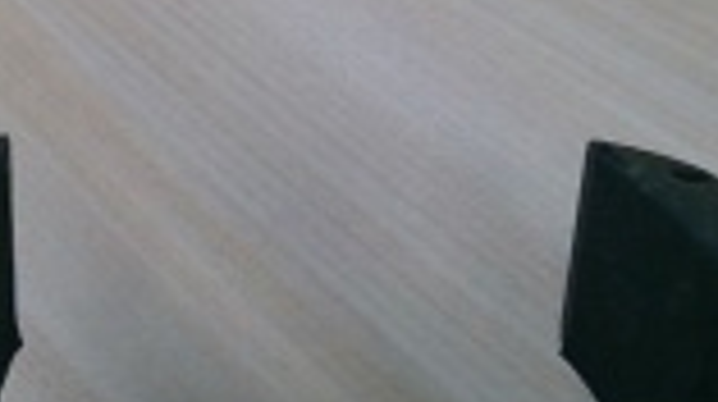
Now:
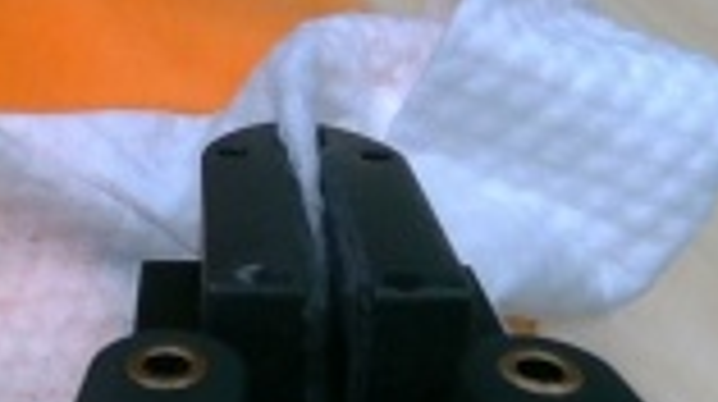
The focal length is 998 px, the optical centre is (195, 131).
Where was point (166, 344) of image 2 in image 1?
on the gripper
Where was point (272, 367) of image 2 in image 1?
on the gripper
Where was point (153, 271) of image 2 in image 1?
on the gripper
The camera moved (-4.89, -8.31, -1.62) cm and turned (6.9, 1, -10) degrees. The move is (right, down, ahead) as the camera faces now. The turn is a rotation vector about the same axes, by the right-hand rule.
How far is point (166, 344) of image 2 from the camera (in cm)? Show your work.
Same point in image 1: it moves with the camera, so can't triangulate
Estimated depth ≈ 7.1 cm
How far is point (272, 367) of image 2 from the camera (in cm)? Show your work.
Same point in image 1: it moves with the camera, so can't triangulate
Estimated depth ≈ 7.5 cm
